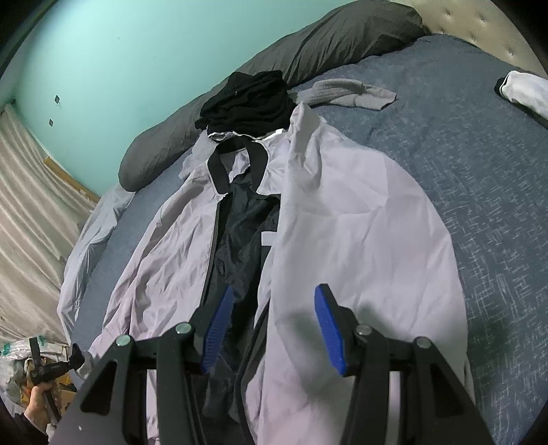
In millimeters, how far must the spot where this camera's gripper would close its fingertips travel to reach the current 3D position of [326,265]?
60

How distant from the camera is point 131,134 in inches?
39.49

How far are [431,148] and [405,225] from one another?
0.164 meters

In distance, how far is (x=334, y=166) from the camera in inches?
8.76

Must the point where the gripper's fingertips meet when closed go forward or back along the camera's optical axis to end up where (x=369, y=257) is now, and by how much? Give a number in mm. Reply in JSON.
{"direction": "forward", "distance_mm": 30}

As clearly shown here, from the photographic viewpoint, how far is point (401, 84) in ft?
1.059

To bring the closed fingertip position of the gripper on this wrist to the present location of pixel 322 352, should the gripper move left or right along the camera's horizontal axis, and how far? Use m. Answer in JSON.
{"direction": "right", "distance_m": 0.034}

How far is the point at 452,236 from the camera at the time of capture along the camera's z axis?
145 millimetres

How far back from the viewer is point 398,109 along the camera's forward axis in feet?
0.923

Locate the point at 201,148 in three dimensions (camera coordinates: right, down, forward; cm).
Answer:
(-19.2, -23.1, 50.0)

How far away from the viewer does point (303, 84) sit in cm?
62.7

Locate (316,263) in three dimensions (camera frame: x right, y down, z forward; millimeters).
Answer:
(36, 23, 172)

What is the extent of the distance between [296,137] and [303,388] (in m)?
0.269

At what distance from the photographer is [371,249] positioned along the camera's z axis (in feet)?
0.525

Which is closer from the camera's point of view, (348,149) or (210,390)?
(210,390)

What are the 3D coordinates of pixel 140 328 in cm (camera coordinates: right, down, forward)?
(-23.2, 16.2, 28.7)

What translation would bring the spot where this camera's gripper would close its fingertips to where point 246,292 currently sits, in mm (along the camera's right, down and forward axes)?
(-30, 24, 88)

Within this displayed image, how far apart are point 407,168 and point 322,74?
2.091 feet

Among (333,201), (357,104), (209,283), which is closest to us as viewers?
(333,201)

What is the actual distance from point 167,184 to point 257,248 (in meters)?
0.645

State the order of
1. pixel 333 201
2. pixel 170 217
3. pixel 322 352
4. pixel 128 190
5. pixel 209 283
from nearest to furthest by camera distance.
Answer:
pixel 322 352 < pixel 333 201 < pixel 209 283 < pixel 170 217 < pixel 128 190

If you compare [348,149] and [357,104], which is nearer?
[348,149]

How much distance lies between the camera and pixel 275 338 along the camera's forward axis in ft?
0.466

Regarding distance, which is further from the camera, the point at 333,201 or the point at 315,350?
the point at 333,201

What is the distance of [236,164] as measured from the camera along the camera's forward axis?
0.447 m

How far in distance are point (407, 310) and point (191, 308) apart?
26.7 centimetres

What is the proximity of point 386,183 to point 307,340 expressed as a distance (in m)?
0.148
